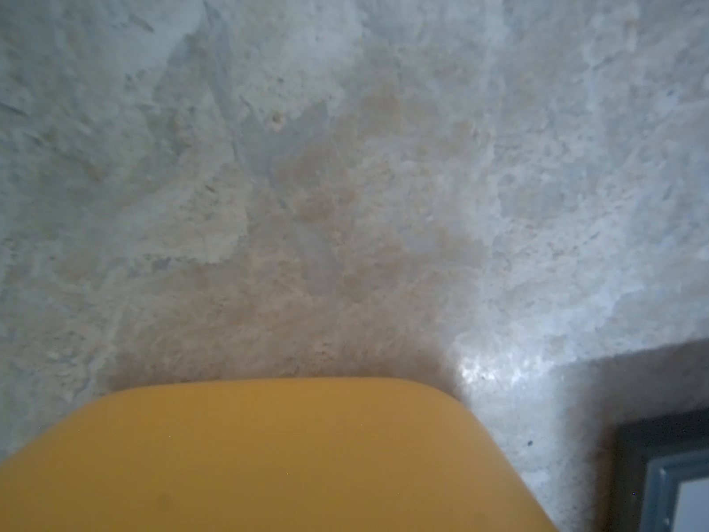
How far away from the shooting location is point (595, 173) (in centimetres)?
8.1

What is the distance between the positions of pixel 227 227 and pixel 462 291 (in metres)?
0.070

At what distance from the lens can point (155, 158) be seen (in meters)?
0.080

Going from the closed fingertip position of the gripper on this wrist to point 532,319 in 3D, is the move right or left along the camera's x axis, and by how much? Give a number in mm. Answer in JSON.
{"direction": "right", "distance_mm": 54}

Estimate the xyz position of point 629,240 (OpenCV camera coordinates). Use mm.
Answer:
(81, -7, 86)

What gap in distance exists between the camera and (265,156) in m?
0.080

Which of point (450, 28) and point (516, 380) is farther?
point (516, 380)

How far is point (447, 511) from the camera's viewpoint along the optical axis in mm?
45

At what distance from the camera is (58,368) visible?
0.093 m

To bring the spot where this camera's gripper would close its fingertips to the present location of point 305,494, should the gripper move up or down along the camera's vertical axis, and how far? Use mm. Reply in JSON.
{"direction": "up", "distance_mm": 20}

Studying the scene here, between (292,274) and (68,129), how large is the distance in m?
0.063

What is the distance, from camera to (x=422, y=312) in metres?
0.090

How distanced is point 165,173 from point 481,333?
0.100 meters

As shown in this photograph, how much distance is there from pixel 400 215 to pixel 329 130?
2.8 cm

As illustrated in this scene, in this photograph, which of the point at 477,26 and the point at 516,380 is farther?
the point at 516,380

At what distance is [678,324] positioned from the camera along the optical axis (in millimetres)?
92

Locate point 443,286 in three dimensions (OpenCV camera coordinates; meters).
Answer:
(0.027, 0.006, 0.089)

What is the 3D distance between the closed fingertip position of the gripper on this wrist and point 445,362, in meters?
0.038

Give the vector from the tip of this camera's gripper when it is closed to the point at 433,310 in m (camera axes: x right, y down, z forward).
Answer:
(0.022, -0.043, -0.001)

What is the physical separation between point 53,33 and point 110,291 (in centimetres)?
5.9

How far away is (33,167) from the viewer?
0.080 metres

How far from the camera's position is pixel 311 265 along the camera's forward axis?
0.087 meters

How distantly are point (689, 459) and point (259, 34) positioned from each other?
155 millimetres

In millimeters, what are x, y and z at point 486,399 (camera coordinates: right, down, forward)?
(45, 43, 97)
